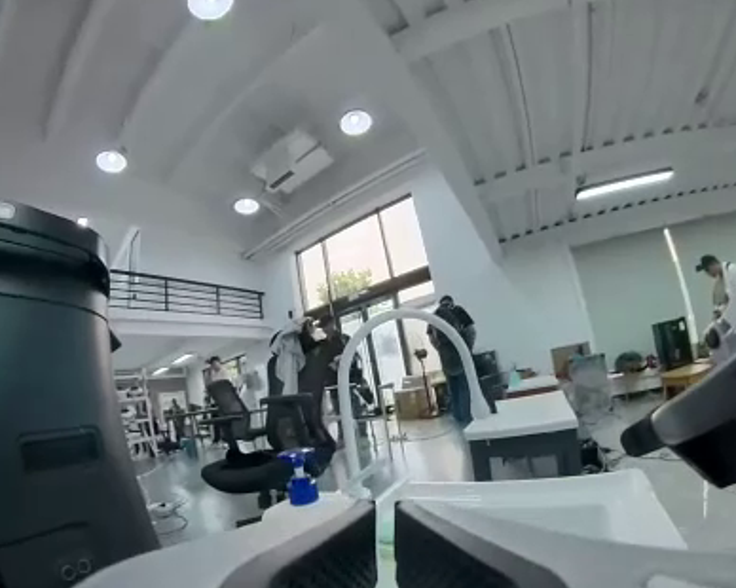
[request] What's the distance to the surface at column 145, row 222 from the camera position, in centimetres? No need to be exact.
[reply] 487
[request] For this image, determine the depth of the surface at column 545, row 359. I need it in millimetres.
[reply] 4004
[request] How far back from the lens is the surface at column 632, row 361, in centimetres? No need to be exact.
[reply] 337
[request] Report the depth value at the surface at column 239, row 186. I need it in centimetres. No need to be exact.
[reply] 603
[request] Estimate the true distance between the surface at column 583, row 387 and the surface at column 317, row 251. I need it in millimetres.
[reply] 5937
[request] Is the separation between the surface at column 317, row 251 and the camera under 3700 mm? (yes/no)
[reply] No.
